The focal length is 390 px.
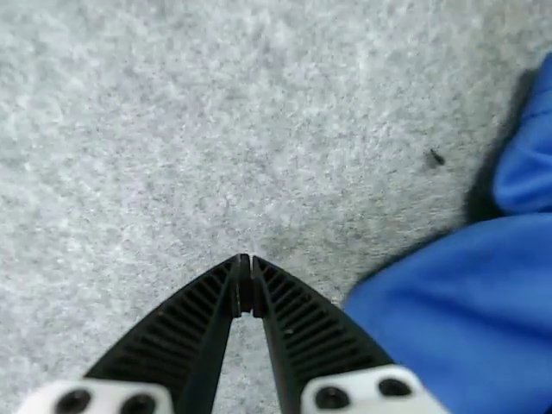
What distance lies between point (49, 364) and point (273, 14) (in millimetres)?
181

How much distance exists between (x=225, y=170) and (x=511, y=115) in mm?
106

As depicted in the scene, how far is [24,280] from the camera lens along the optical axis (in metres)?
0.165

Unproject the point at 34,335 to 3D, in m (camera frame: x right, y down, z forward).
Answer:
(-0.104, 0.060, 0.177)

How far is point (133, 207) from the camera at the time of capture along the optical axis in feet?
0.496

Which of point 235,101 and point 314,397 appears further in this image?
point 235,101

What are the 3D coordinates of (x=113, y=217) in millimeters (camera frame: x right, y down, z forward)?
(-59, 6, 153)

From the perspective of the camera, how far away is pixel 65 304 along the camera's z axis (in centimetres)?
17.0

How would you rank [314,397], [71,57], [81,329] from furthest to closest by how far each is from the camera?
[81,329], [71,57], [314,397]

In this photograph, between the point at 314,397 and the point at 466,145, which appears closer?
the point at 314,397

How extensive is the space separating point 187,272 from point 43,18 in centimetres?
10.4

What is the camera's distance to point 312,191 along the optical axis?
15.3 cm

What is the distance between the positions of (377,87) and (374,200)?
1.70 inches

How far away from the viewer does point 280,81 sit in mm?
133

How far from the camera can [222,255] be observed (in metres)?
0.162

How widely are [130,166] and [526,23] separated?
0.477 feet

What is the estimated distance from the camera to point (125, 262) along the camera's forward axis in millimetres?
162

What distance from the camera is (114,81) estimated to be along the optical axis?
0.133 metres

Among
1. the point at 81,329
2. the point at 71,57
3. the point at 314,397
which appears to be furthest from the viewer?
the point at 81,329

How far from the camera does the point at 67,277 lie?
0.164 metres

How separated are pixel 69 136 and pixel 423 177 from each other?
0.132m

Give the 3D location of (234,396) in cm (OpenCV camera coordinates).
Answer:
(-1.5, 9.1, 18.5)
